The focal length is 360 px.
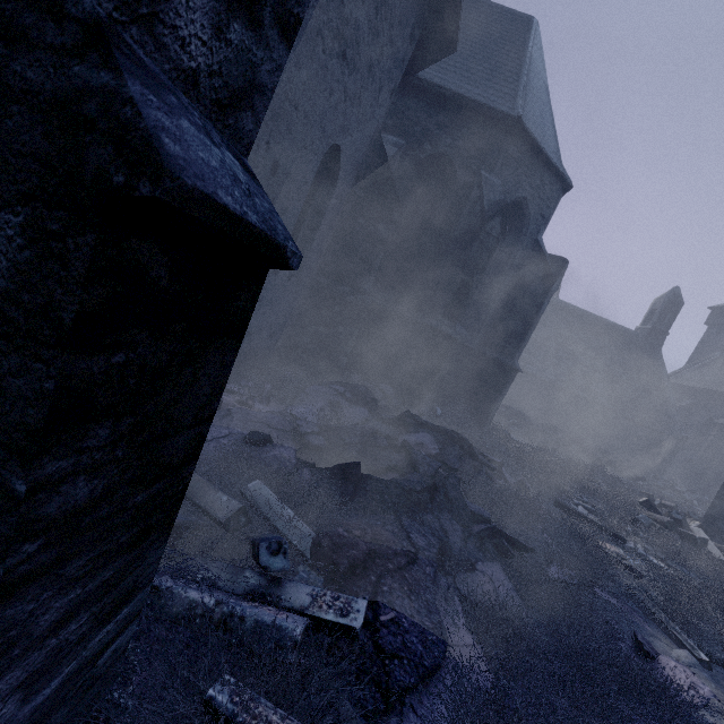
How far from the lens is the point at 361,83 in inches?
209

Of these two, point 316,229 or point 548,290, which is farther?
point 548,290

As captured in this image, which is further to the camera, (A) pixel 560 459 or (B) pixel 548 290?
(A) pixel 560 459

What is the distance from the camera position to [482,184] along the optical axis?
841cm

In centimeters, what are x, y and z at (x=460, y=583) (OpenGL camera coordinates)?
(77, -171, -280)

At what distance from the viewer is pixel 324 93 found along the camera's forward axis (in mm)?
4469

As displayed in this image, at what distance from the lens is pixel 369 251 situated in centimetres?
717

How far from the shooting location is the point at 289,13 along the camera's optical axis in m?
1.09

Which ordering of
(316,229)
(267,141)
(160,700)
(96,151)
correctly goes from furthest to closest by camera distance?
1. (316,229)
2. (267,141)
3. (160,700)
4. (96,151)

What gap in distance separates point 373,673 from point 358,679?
0.09 meters

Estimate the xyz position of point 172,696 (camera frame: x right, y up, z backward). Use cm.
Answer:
(-75, -132, -143)

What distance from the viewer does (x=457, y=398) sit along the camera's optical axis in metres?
10.4

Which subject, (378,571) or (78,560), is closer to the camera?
(78,560)

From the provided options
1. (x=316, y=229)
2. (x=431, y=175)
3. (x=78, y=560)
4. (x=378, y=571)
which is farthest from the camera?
(x=431, y=175)

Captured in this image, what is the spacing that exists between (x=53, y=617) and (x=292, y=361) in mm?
6555

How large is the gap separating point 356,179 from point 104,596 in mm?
7099

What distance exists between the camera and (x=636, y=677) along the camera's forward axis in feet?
8.48

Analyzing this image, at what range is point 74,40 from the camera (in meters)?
0.64

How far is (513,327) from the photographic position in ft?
33.6

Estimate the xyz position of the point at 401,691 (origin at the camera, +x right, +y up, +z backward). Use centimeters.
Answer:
(19, -164, -180)

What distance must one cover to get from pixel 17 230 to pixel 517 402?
24633mm

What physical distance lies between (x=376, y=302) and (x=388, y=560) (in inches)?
280

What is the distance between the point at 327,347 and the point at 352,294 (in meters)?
1.20
